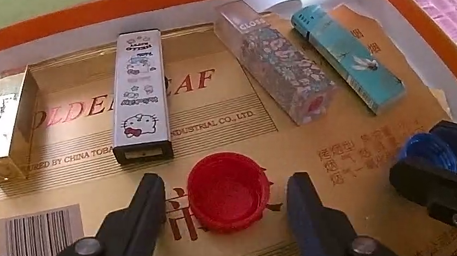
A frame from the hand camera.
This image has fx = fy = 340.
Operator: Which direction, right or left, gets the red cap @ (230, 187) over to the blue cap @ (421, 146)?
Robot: right
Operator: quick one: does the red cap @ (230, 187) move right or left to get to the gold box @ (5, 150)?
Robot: left
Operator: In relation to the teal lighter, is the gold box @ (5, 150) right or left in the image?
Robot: left
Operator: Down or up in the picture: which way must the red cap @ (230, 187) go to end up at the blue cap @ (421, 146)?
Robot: up
